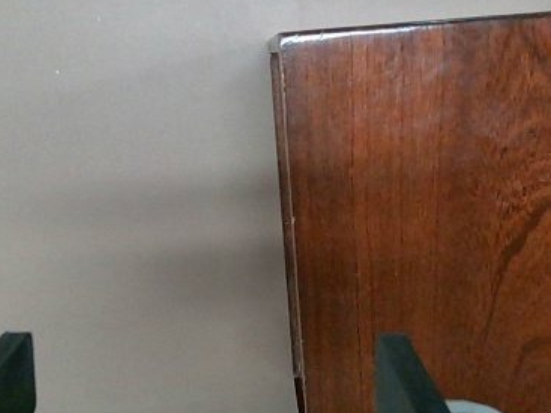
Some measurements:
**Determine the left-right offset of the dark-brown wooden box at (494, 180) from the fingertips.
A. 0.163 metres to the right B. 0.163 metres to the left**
A. 0.163 metres to the right

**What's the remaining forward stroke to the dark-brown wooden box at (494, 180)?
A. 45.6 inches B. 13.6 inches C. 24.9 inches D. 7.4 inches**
D. 7.4 inches

